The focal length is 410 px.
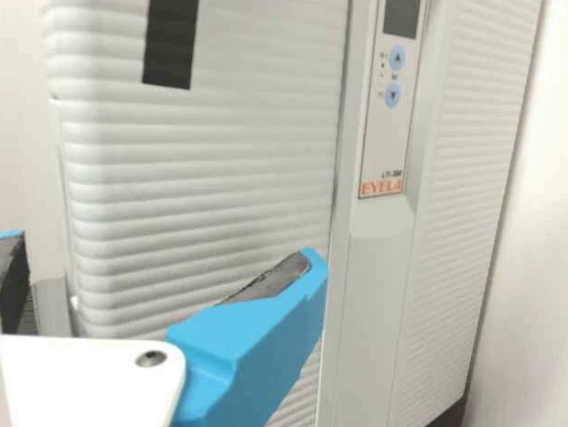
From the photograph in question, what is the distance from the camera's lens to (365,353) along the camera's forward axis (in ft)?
1.082

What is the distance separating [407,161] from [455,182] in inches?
2.77

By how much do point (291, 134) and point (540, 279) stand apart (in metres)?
0.319

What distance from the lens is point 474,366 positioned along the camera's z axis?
47.1 cm

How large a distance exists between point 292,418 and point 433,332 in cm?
16.6

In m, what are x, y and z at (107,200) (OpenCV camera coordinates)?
(-0.080, -0.006, 0.187)

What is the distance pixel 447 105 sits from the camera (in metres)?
0.322

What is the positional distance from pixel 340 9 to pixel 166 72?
11.0 cm

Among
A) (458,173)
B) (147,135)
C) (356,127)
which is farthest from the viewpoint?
(458,173)

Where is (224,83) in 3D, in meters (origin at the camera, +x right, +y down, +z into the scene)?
(-0.030, -0.065, 0.206)

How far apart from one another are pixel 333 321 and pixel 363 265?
46mm

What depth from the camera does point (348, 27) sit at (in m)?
0.243

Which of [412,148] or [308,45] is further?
[412,148]

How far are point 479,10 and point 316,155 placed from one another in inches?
7.38

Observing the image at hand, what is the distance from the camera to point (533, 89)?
397 mm

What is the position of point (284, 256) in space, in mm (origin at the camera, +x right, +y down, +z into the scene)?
(0, 26, 256)

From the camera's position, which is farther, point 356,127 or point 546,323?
point 546,323

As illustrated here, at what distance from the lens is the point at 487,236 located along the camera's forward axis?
1.379 ft

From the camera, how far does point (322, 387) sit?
1.008 ft

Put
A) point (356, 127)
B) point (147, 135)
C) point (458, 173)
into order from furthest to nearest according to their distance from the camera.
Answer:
point (458, 173) → point (356, 127) → point (147, 135)

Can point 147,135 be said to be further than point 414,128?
No

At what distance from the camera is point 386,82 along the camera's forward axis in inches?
10.92

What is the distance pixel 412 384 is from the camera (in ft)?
1.265
